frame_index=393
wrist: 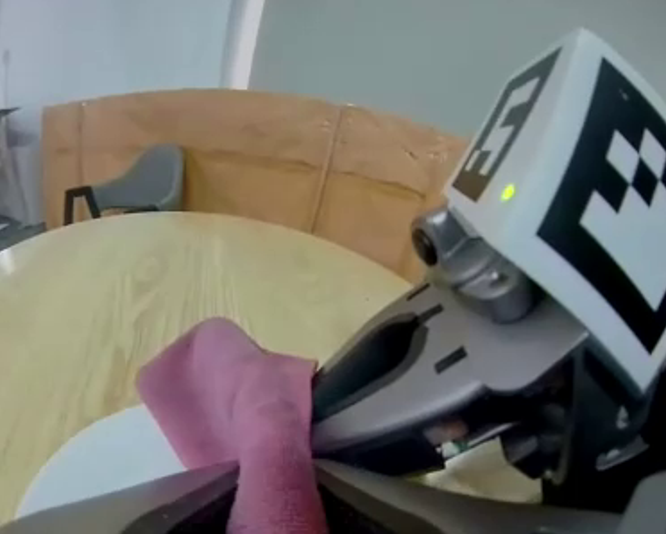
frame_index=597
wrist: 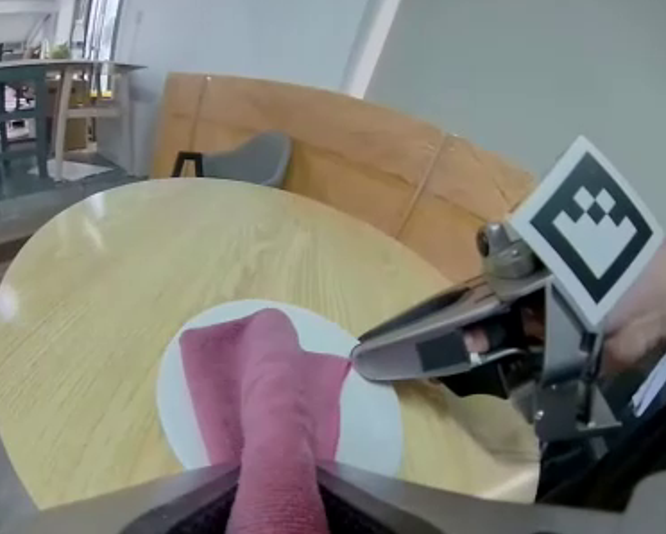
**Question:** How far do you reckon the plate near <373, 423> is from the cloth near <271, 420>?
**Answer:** 95 mm

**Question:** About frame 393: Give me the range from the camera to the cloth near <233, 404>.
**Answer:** 102 mm

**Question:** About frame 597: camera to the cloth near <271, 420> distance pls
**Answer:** 88 mm

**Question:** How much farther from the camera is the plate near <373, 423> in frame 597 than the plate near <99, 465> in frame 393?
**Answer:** 81 mm

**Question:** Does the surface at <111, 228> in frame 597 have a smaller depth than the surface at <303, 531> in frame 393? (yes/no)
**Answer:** no

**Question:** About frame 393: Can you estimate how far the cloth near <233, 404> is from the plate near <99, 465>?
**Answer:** 80 mm

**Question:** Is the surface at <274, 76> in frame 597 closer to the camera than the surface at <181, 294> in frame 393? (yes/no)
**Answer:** no

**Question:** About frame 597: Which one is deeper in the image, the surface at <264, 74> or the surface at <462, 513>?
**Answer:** the surface at <264, 74>

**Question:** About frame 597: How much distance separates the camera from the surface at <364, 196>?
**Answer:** 1041 mm

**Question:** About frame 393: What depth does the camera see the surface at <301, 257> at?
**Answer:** 389 mm

